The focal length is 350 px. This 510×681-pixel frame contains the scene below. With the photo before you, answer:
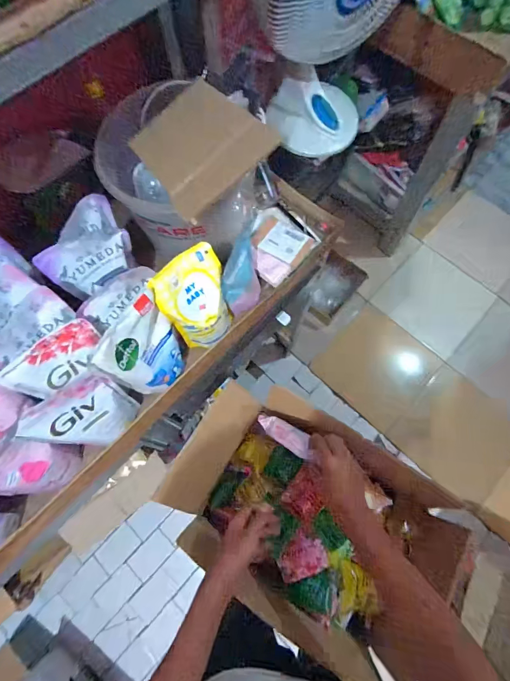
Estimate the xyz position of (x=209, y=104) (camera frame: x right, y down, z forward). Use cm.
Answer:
(-7.4, -38.6, 58.0)

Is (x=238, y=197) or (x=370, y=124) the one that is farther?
(x=370, y=124)

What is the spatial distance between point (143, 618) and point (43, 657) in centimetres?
30.1

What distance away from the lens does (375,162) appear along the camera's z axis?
137.4 centimetres

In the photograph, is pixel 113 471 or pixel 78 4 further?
pixel 113 471

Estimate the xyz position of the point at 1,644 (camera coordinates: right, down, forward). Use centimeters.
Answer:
(-77.8, 93.3, 108.6)

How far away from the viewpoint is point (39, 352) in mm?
483

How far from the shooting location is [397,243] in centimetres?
150.9

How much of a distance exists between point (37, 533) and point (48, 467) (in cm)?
13.7

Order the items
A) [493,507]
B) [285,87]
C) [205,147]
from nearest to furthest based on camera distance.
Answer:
[205,147] → [285,87] → [493,507]

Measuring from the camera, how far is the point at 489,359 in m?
1.472

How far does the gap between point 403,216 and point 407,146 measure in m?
0.253

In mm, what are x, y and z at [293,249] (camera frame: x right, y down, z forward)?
(77, -181, 701)

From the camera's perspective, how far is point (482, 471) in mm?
1470

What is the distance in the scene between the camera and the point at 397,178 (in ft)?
4.403

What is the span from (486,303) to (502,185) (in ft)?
2.339

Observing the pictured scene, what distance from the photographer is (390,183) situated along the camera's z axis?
1.376 metres

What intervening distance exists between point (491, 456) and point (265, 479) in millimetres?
1219

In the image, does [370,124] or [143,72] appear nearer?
[143,72]

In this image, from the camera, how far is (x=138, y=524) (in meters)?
1.288

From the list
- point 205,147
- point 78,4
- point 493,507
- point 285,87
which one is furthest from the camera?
point 493,507

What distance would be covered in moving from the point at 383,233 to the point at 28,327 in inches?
55.82

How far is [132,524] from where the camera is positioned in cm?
128.5
